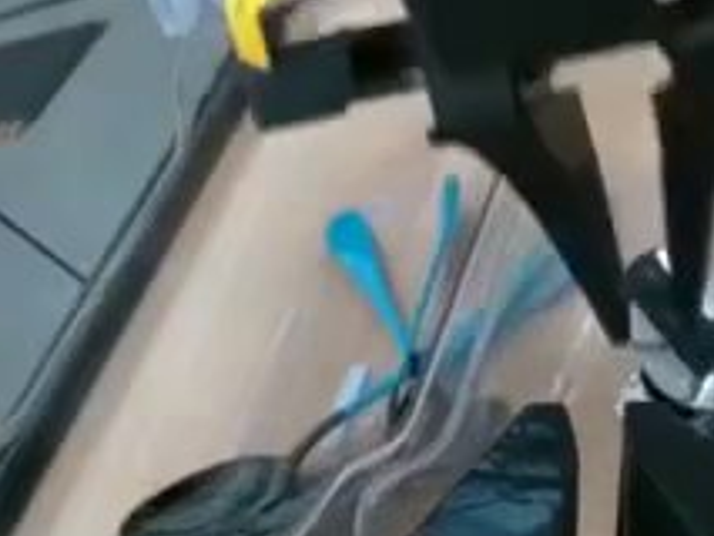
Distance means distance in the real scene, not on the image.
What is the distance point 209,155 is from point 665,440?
553 millimetres

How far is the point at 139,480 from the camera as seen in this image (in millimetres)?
485

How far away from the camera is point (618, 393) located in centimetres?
37.3

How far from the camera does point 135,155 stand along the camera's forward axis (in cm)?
274.5

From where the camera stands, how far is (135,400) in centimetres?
52.6

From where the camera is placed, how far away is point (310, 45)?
0.955 ft

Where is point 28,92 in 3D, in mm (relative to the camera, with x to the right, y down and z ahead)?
(-963, -523, 3373)

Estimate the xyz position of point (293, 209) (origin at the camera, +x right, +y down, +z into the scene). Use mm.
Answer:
(-30, -30, 559)

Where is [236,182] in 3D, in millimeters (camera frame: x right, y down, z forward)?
(-64, -47, 608)

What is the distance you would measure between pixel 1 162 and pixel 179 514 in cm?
288.5

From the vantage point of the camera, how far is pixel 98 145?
289.3cm

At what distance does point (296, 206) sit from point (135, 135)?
7.652ft

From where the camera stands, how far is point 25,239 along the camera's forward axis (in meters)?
2.803

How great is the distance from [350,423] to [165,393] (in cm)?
12.2

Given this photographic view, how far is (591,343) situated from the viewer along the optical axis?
1.296 feet

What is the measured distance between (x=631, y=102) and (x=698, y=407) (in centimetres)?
18.5

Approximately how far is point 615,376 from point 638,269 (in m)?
0.080

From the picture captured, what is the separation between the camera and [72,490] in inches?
20.01
